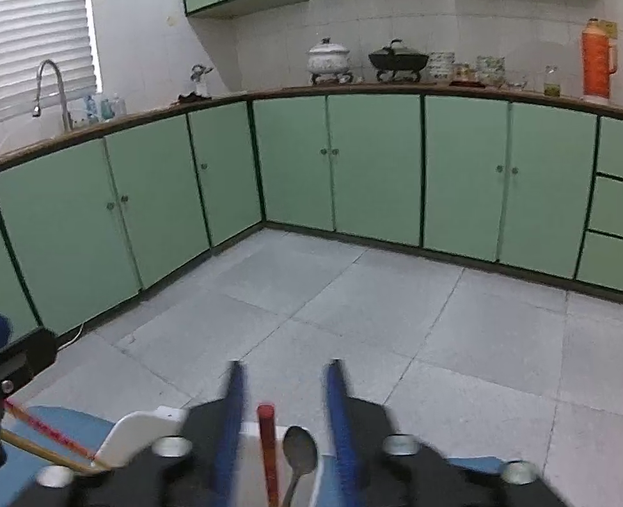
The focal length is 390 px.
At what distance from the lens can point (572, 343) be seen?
1.154 meters

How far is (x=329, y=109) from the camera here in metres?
1.767

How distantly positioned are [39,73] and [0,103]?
29.8 cm

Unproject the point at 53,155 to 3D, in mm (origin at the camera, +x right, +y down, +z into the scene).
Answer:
(-925, -367, 1168)

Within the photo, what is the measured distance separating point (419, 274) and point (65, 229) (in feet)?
4.819

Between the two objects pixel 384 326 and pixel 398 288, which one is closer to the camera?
pixel 384 326

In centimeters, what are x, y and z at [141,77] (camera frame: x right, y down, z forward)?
(-95.6, -102.7, 194.3)

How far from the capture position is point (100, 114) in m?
1.764

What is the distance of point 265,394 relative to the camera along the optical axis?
1.108 metres

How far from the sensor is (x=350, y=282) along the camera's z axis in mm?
1668

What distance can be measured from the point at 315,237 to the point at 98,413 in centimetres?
142.4

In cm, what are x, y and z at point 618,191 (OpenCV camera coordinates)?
(120.1, -25.3, 117.1)

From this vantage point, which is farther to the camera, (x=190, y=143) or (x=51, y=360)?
(x=190, y=143)

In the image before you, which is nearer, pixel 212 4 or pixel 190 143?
pixel 190 143

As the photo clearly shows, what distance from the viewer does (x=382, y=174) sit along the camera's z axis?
1.767 metres

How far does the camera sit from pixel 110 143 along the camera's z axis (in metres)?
1.360

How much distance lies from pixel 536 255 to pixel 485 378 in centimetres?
69.6

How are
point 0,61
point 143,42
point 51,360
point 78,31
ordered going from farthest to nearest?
point 143,42, point 78,31, point 0,61, point 51,360

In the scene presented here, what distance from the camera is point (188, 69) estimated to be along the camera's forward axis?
86.95 inches

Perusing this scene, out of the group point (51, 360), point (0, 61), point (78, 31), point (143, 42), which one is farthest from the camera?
point (143, 42)

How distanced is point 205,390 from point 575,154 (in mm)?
1572

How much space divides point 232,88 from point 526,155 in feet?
6.547

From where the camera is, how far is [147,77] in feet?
6.494
